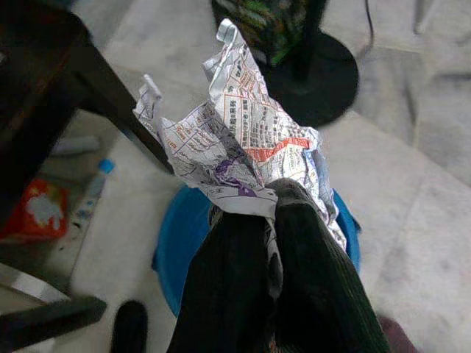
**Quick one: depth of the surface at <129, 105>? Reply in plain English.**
Roughly 0.418 m from the viewpoint.

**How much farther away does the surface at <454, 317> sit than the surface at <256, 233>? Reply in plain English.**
0.511 m.

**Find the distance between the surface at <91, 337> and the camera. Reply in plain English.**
0.617 m from the camera.

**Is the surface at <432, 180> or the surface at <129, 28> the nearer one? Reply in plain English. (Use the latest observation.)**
That would be the surface at <432, 180>.

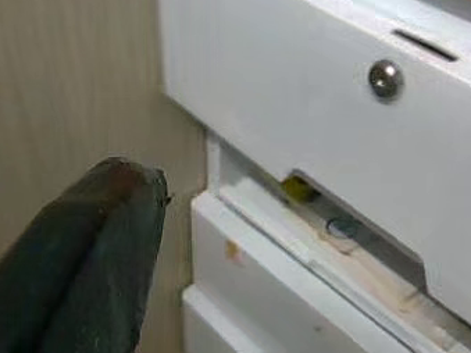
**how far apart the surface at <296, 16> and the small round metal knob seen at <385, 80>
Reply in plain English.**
roughly 0.063 m

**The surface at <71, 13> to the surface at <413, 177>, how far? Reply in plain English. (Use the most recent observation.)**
Straight line: 0.227 m.

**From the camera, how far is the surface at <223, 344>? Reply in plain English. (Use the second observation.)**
0.613 m from the camera.

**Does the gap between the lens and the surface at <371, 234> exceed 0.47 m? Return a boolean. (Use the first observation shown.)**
true

